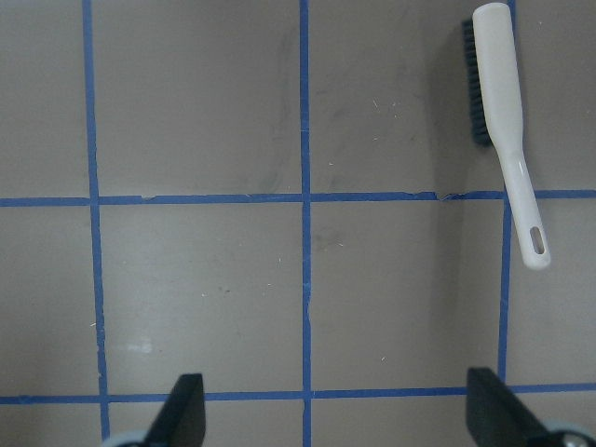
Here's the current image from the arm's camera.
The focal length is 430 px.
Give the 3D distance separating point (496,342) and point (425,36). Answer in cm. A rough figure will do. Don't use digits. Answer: thirty-seven centimetres
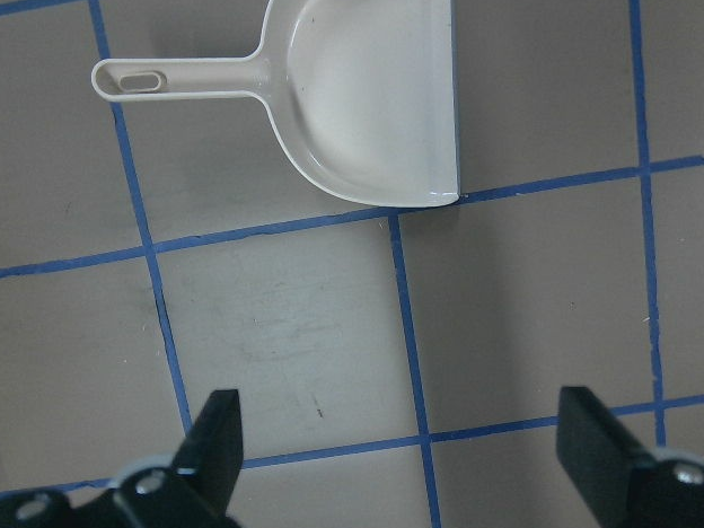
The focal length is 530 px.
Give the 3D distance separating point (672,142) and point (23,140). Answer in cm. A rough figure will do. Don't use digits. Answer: sixty-one centimetres
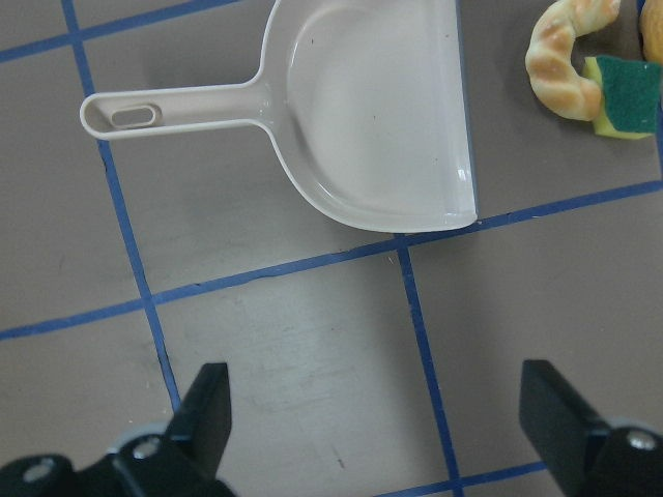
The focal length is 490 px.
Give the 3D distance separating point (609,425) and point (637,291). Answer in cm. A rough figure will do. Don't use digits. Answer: thirty-eight centimetres
